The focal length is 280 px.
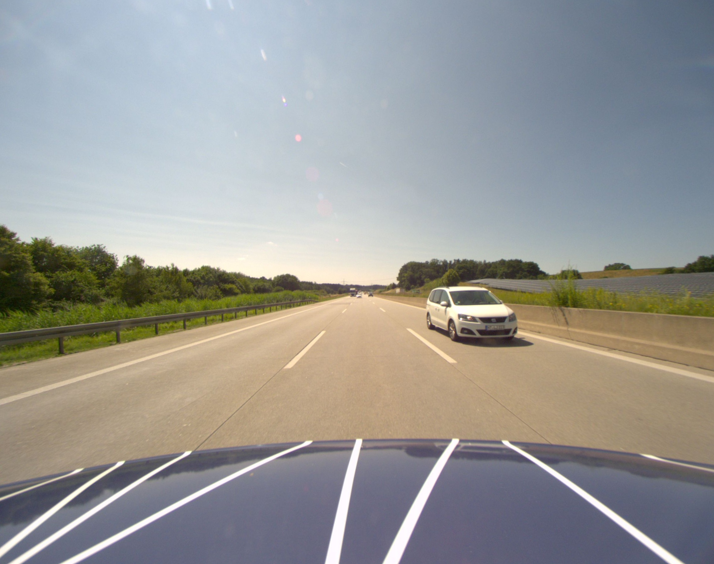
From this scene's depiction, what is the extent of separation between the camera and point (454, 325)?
12.8 m

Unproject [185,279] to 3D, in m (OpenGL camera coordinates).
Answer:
(-28.00, 0.24, -46.67)

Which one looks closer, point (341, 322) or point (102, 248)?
point (341, 322)

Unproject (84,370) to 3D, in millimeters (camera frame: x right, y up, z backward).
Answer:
(-6605, -2139, -6823)

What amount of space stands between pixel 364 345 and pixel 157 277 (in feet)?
153

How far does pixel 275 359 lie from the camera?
7.40m

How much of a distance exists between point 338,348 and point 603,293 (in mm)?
9110

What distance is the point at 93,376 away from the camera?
6300 mm

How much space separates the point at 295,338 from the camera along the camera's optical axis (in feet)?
35.8

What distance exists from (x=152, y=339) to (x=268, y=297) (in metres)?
27.5

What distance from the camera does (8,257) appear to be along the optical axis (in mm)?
24713

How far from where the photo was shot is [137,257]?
122ft

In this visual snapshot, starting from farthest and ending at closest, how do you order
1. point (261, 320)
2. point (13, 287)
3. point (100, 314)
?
point (13, 287) > point (261, 320) > point (100, 314)

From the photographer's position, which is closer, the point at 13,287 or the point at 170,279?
the point at 13,287

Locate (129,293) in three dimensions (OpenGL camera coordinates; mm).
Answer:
(-27792, -1417, -34955)

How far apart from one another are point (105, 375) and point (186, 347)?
3.35m

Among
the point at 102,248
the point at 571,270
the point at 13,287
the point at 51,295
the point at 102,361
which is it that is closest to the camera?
the point at 102,361

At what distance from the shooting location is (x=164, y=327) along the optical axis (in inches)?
584

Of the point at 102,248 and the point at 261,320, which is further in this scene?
the point at 102,248

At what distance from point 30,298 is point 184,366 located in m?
30.8

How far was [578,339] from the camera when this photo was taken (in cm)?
792

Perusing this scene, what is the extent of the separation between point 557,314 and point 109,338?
16.7 m

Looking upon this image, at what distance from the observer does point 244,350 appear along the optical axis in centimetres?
875
